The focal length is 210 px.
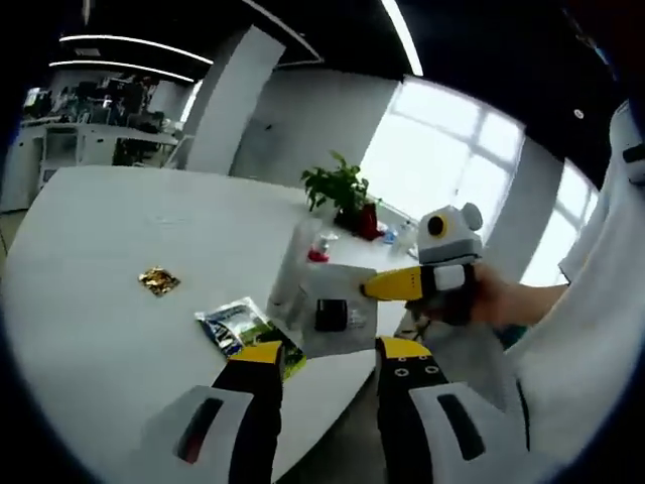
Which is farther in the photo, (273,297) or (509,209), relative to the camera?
(509,209)

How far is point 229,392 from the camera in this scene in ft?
0.186

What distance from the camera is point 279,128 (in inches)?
117.77

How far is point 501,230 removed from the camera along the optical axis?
5.905ft

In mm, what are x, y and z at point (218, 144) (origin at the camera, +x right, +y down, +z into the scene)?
(-1499, -1336, 2447)

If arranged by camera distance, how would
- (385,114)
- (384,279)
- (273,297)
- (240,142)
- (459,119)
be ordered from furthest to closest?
(240,142) > (385,114) > (459,119) > (273,297) > (384,279)

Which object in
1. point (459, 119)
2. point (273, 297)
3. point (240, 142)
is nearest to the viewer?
point (273, 297)

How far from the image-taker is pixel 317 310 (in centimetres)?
13.0

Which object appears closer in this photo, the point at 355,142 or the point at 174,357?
the point at 174,357

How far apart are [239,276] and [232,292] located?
0.188ft

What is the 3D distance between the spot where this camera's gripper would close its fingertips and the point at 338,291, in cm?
2.8

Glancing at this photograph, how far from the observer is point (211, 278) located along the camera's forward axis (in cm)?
37.2

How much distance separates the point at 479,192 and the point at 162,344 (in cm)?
268.9

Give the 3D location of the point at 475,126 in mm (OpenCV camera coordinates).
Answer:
(1744, -1359, 1793)

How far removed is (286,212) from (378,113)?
2184mm

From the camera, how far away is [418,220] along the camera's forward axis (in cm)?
232.7

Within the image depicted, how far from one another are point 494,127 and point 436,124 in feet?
2.498

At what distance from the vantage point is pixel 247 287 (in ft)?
1.322

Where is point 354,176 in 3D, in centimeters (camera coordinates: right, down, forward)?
(14.4, -34.5, 109.7)

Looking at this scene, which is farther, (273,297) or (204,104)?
(204,104)

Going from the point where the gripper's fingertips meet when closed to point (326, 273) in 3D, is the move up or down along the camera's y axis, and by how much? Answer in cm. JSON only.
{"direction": "up", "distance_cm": 2.9}

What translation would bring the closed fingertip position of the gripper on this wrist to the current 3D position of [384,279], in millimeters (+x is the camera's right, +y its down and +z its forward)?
(45, -22, 29)

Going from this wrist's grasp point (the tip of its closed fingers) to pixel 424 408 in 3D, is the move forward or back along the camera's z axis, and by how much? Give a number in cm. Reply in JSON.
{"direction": "back", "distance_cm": 7.5}

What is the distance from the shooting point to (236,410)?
0.048 meters

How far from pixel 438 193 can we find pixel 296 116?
230.7cm

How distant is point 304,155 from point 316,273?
9.891 feet

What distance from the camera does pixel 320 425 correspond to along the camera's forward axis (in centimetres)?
20.1
